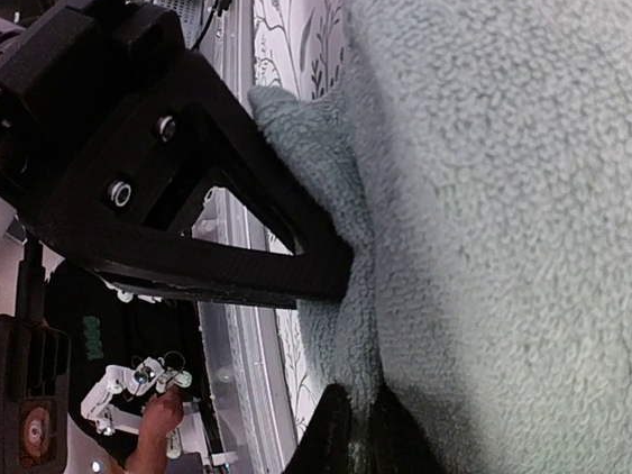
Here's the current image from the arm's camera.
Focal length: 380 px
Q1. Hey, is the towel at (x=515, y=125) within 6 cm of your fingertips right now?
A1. No

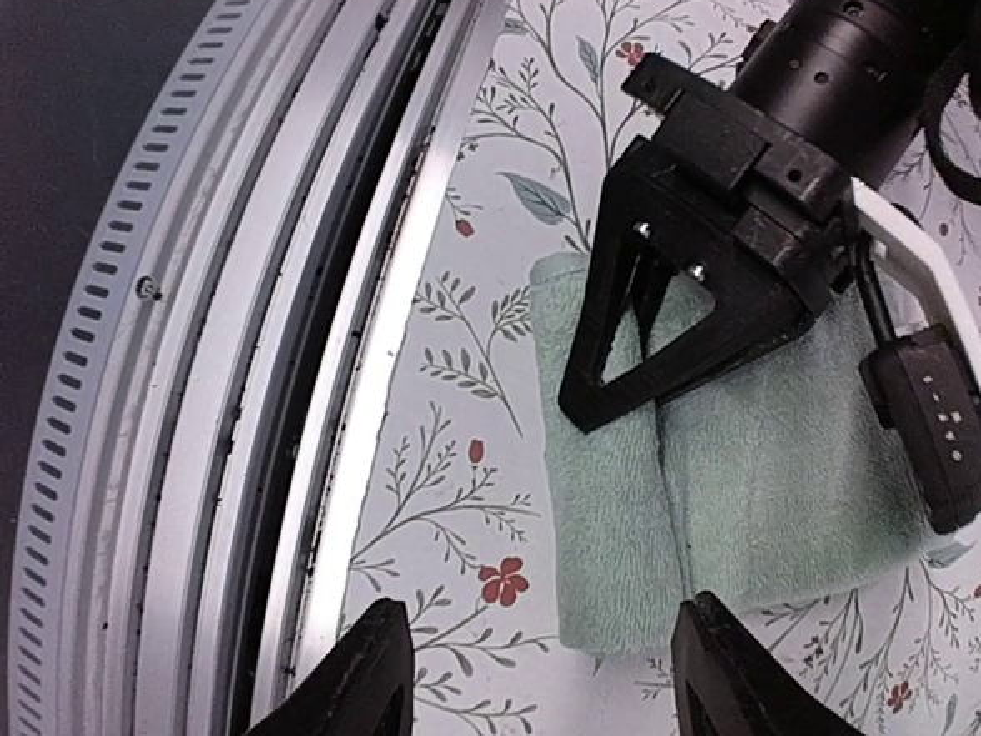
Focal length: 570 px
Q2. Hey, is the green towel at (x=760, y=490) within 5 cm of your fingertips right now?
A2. No

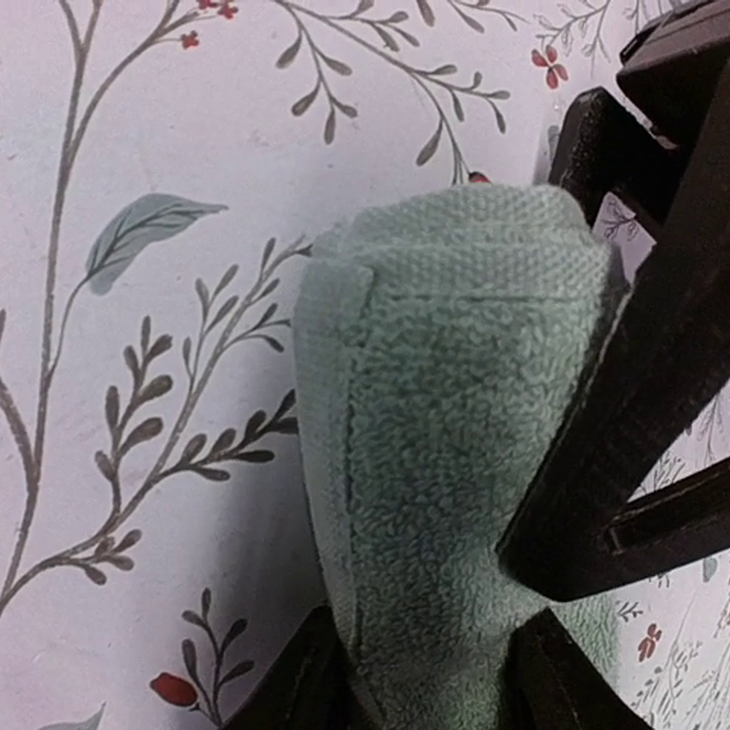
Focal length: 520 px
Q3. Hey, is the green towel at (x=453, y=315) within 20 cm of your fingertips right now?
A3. Yes

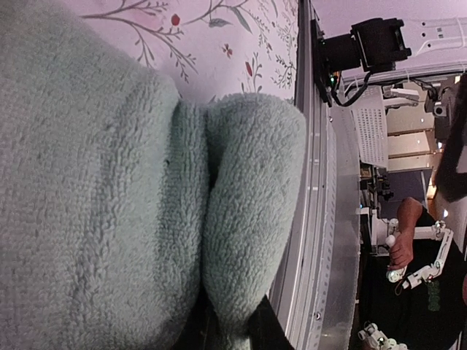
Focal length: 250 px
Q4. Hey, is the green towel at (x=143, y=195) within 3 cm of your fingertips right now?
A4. No

